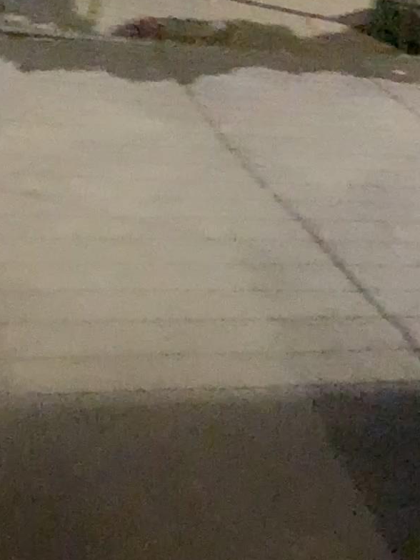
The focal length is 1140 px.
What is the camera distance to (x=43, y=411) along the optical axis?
2493mm

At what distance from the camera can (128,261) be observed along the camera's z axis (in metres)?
3.15

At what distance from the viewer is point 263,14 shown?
188 inches

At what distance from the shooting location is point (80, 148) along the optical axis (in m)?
4.03

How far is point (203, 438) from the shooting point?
234cm

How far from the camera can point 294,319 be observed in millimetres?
2745

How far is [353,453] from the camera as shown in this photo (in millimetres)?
2228

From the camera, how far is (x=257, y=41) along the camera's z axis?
4797mm

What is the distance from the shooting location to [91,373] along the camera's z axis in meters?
2.62

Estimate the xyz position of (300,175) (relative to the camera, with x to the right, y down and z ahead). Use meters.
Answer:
(0.28, -0.33, 3.58)
